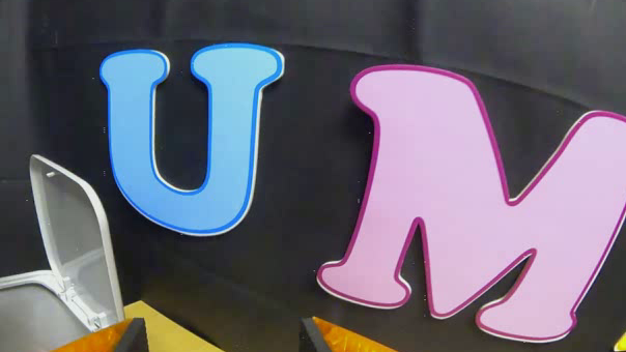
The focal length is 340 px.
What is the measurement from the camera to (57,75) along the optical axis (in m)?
0.540

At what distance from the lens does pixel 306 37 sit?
14.23 inches

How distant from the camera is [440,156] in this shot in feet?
1.087

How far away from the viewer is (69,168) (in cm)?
60.6

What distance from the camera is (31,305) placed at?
0.999 ft

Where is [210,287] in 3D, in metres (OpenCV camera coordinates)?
(-0.176, 0.231, 0.548)

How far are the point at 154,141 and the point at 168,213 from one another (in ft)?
0.454

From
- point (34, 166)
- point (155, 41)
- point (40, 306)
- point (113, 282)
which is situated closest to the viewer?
point (113, 282)

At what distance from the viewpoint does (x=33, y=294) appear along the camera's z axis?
308mm

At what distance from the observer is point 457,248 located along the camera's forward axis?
0.346 meters

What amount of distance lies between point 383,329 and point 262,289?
0.205 meters

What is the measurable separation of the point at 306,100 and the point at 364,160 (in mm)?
102

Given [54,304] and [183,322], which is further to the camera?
[183,322]

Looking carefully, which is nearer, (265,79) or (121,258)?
(265,79)

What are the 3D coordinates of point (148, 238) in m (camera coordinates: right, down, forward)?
(-0.312, 0.140, 0.570)

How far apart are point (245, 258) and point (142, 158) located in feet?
0.825

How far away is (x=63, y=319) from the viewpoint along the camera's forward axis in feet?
1.089

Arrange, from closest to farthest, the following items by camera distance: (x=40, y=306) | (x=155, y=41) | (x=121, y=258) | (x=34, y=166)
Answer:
(x=34, y=166) → (x=40, y=306) → (x=155, y=41) → (x=121, y=258)

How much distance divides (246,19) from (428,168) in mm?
300

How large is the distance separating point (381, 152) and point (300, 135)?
101mm

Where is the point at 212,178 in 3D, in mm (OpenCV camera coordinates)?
(-140, 4, 449)

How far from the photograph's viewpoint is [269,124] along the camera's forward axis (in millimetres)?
402
